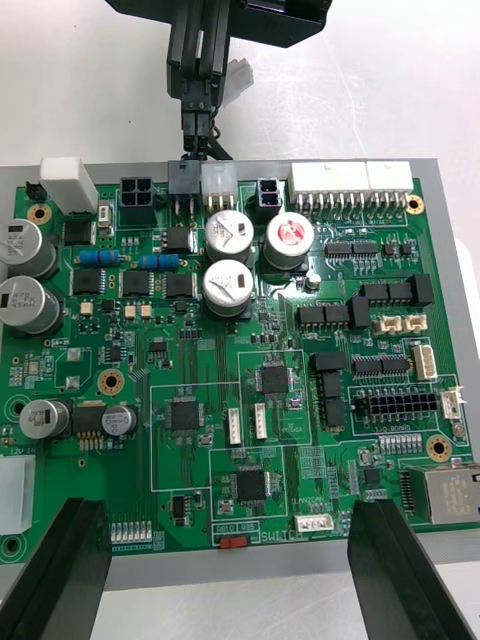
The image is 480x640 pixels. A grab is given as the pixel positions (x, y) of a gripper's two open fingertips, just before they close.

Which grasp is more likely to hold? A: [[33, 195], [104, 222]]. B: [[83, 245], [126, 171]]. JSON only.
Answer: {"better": "A", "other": "blocked"}

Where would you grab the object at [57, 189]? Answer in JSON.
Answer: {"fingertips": [[63, 238], [102, 163]]}

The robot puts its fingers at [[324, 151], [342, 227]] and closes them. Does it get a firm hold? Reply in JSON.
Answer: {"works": true}

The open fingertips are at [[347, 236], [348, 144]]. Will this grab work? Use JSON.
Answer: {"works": true}

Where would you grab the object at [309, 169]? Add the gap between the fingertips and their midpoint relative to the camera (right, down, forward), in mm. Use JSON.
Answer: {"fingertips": [[341, 143], [353, 235]], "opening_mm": 44, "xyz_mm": [47, -56, 164]}

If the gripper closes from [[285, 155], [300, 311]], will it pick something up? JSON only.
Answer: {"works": true}

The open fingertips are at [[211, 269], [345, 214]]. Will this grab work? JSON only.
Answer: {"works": false, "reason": "blocked"}

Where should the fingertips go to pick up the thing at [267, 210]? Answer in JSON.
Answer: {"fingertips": [[224, 158], [324, 311]]}

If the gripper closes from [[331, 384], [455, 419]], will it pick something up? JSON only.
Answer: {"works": false, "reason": "blocked"}

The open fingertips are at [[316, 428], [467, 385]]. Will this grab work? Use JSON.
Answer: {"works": true}

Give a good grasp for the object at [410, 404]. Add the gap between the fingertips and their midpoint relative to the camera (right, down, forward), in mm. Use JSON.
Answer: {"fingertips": [[321, 419], [461, 389]], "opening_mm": 55, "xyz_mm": [58, 30, 143]}

